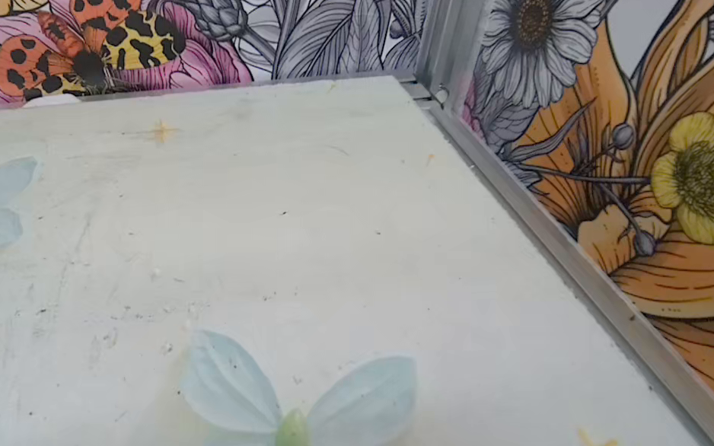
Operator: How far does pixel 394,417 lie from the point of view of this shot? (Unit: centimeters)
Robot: 22.0
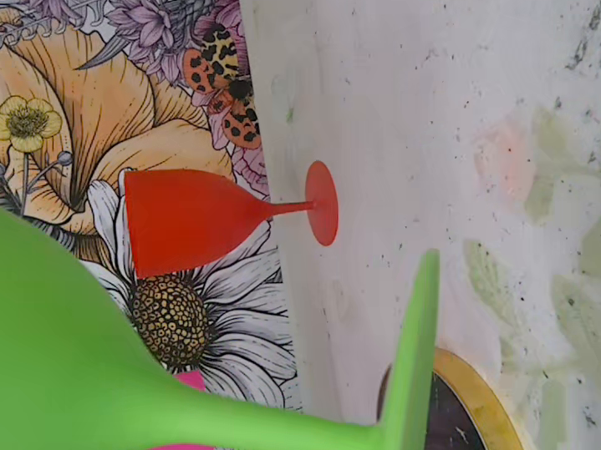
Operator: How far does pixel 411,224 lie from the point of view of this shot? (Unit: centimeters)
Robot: 38.1
